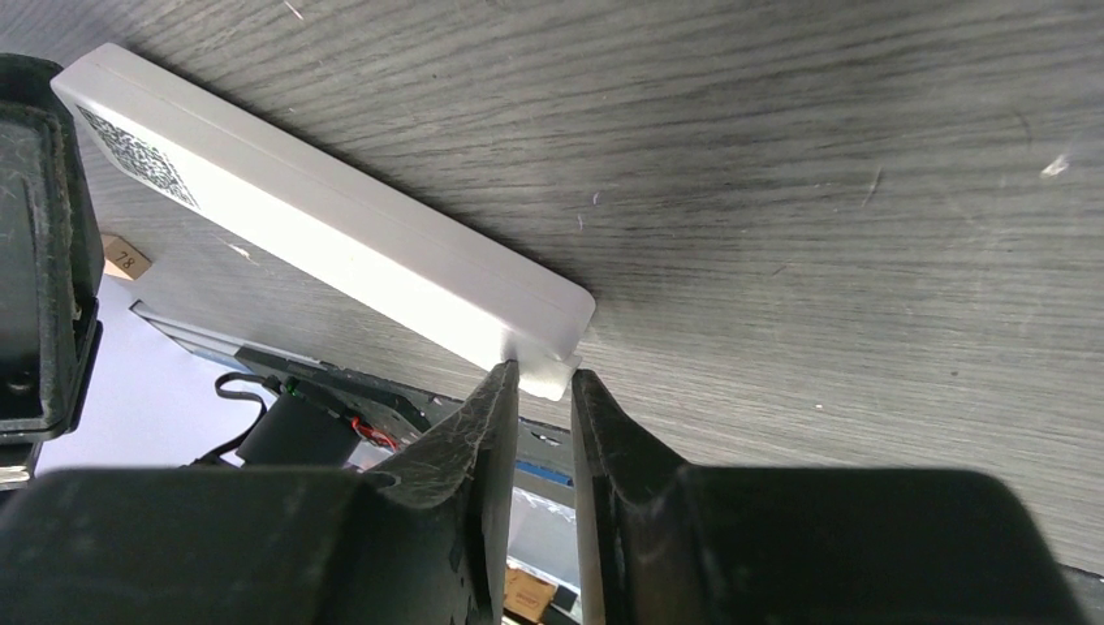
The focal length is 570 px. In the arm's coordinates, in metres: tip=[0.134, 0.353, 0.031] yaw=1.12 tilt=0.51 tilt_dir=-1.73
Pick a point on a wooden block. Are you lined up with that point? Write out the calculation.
Wooden block: at (124, 261)
Where the gripper would land: (543, 378)
Gap right in the picture: about -0.292 m
Gap up in the picture: about -0.136 m, after correcting for the viewing angle (in raw pixels, the point is above the landing spot)
Picture right, in the arm's axes = (cos(yaw), sin(yaw)) = (cos(1.12), sin(1.12)) = (0.436, 0.900)
Picture up, in the arm's axes = (-sin(yaw), cos(yaw)) = (-0.900, 0.436)
Move = gap right * picture right + gap up * picture up = -0.292 * (0.436, 0.900) + (-0.136) * (-0.900, 0.436) = (-0.005, -0.322) m
Target = tip + move = (0.134, 0.353) + (-0.005, -0.322) = (0.129, 0.031) m
Distance to move = sqrt((-0.005)^2 + (-0.322)^2) = 0.322 m
Lined up (within 0.02 m)? 0.322 >= 0.02, so no
